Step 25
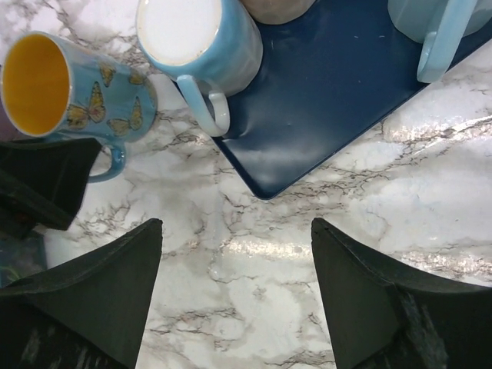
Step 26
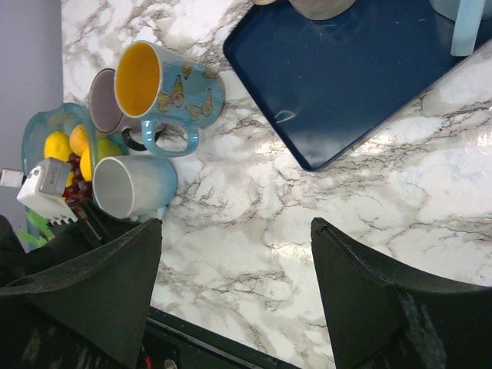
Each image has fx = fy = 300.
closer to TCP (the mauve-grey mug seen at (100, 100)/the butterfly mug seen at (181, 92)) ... the butterfly mug
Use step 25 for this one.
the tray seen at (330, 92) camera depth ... 0.280 m
